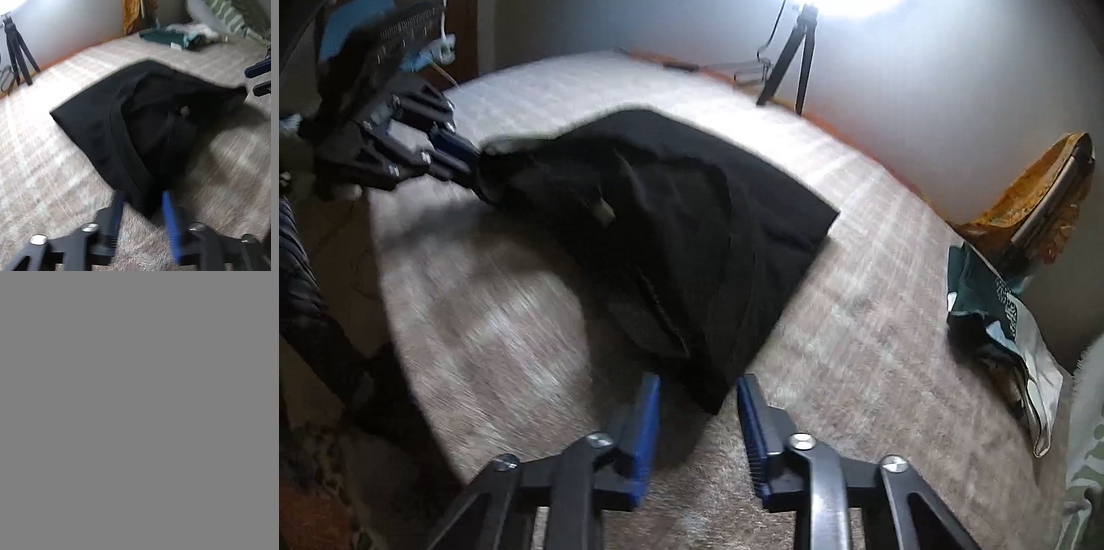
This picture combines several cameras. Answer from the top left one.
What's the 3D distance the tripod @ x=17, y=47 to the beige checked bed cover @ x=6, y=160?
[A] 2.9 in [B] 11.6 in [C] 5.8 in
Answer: B
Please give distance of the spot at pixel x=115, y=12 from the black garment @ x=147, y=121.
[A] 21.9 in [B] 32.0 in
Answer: A
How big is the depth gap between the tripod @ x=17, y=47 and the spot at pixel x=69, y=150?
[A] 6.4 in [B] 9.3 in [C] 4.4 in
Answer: C
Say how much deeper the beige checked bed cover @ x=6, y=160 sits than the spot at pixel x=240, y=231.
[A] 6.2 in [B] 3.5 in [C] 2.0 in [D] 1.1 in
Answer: B
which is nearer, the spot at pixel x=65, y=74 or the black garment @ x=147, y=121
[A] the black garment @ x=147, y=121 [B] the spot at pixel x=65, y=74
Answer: A
